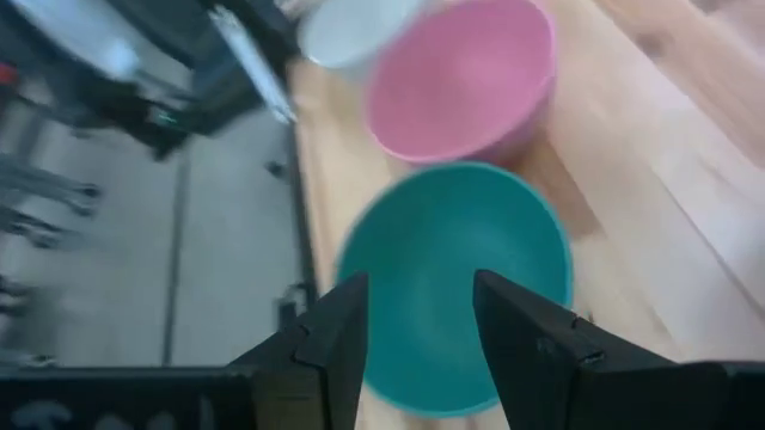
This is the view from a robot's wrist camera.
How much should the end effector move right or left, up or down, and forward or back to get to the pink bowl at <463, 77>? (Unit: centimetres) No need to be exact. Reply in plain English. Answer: 6 cm right, 5 cm up and 27 cm forward, relative to the hand.
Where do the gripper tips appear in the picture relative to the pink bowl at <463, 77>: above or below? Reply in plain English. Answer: In the picture, the gripper tips are below the pink bowl at <463, 77>.
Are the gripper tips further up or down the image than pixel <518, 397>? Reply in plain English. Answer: The gripper tips are further up in the image.
